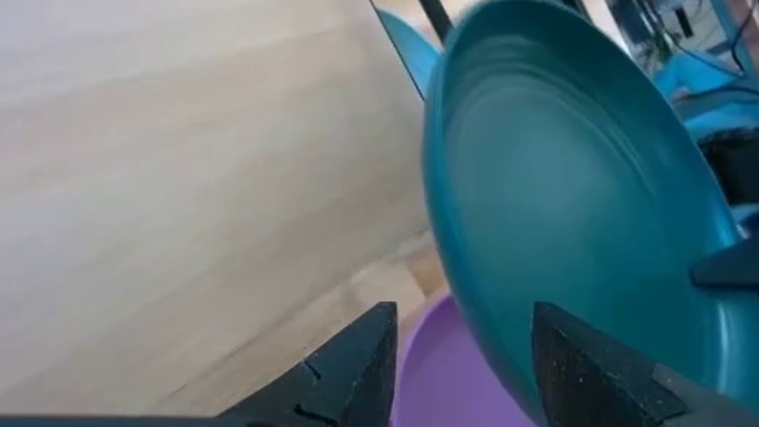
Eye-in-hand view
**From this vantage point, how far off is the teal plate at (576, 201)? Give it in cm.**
21.4

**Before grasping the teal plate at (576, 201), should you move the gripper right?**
yep

